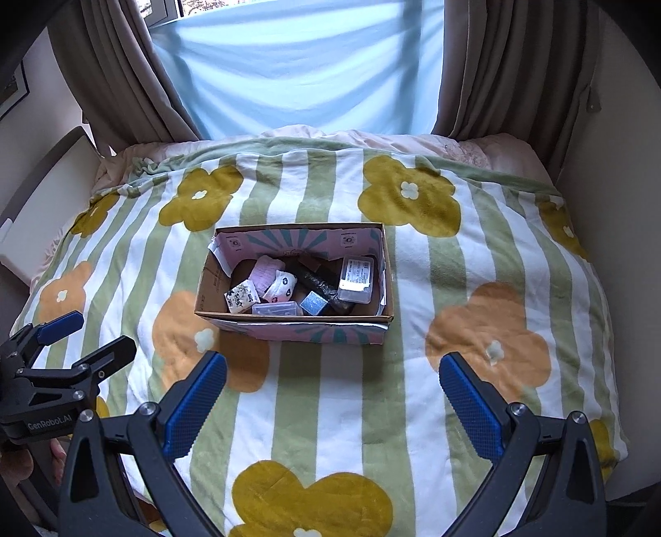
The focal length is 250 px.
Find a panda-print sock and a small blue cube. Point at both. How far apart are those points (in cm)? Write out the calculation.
Panda-print sock: pixel (283, 287), depth ~ 44.0 cm
Small blue cube: pixel (314, 304), depth ~ 42.8 cm
Offset in the image plane ~ 6.2 cm
Depth offset = 44.0 - 42.8 = 1.2 cm
Distance = sqrt(offset in the image plane**2 + depth offset**2) = sqrt(6.2**2 + 1.2**2) = 6.3 cm
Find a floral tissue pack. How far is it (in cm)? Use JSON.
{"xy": [242, 296], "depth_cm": 43.9}
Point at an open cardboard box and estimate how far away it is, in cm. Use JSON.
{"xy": [289, 320], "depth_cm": 35.8}
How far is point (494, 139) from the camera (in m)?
0.630
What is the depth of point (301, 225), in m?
0.427
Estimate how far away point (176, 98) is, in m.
0.639
